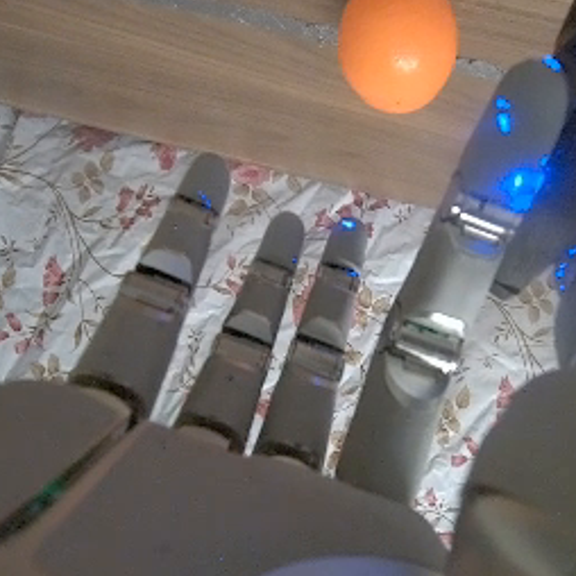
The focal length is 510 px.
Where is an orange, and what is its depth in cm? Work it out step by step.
Position in the image: (400, 37)
Opposite edges: (339, 29), (456, 29)
Size in the image = 456 − 339 = 117 px
True size ≈ 6.9 cm
Distance = focal length × true size ÷ size in the image = 510 × 6.9 ÷ 117 = 30.1 cm
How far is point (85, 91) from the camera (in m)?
0.539
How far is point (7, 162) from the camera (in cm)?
63.2
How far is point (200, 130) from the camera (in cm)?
56.3
